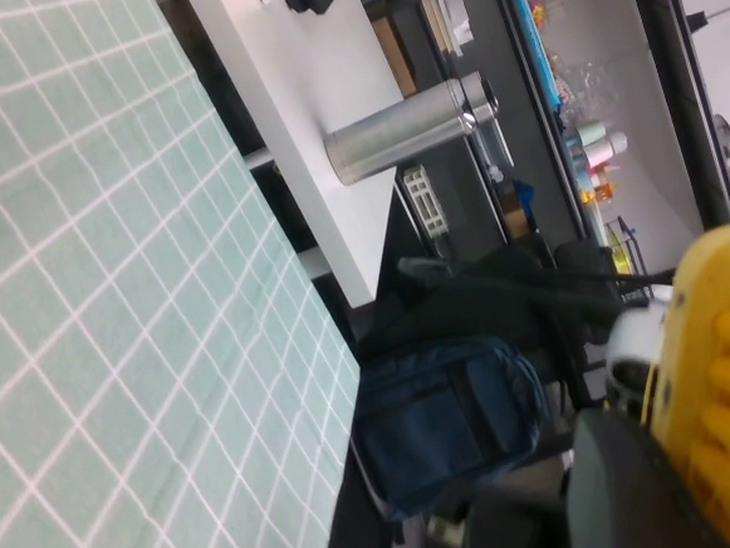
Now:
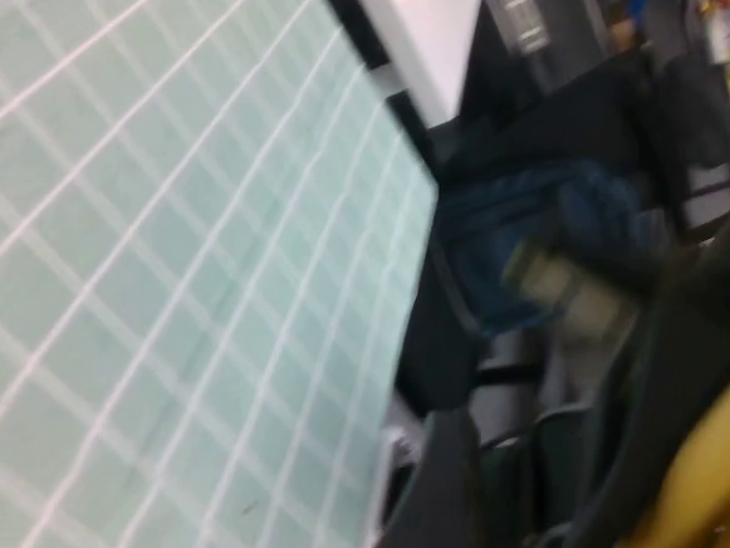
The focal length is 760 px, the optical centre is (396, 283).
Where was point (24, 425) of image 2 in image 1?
out of view
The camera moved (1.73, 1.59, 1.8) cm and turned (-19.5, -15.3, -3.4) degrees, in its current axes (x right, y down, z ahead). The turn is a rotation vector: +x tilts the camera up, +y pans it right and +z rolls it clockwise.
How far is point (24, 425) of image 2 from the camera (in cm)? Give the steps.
Match in image 1: out of view, so can't triangulate
Depth by eye ≈ 32.7 cm
